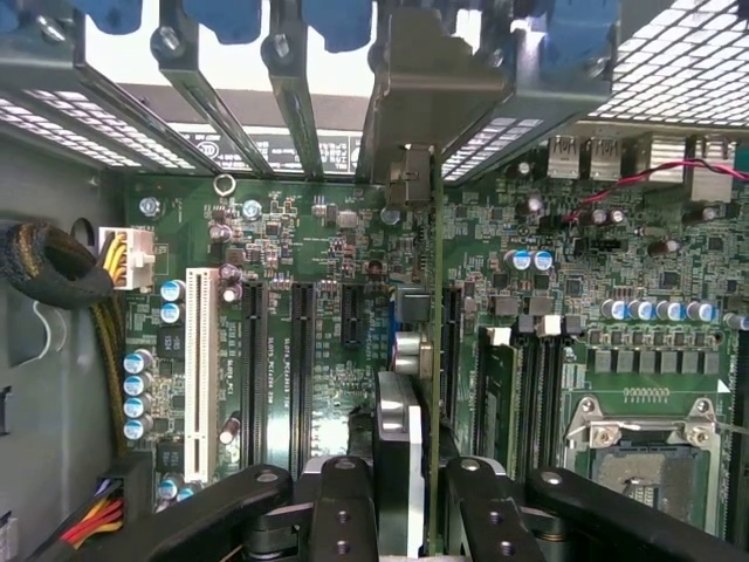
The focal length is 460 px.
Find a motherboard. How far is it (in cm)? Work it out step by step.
Position in the image: (591, 328)
Edge pixels: (127, 321), (738, 349)
Apparent size = sqrt((738 - 127)^2 + (349 - 321)^2) = 612 px
Physical size: about 27.4 cm
Distance from the camera = focal length * physical size / apparent size = 460 * 27.4 / 612 = 20.6 cm
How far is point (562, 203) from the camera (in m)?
0.202
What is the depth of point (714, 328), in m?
0.210
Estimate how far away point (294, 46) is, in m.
0.084
